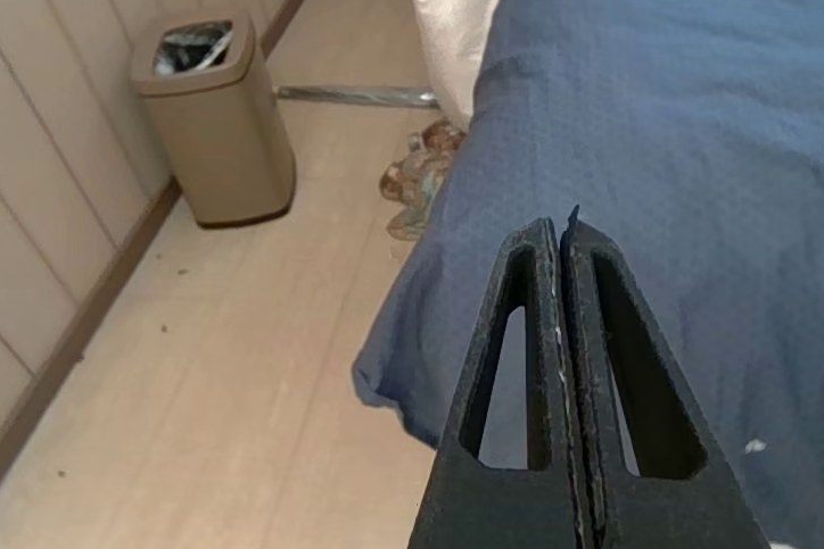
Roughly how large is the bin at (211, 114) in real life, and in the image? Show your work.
True span: about 30.2 cm
Endpoints: (181, 13), (244, 223)
Span in the image = sqrt((244 - 181)^2 + (223 - 13)^2) = 219 px
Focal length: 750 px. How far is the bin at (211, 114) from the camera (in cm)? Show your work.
Depth = focal length * true span / span in the image = 750 * 30.2 / 219 = 103.4 cm
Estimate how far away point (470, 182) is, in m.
0.389
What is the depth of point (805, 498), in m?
0.396
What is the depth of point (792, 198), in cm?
35.7
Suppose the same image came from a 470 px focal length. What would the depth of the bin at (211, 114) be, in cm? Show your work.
Depth = focal length * true span / span in the image = 470 * 30.2 / 219 = 64.8 cm
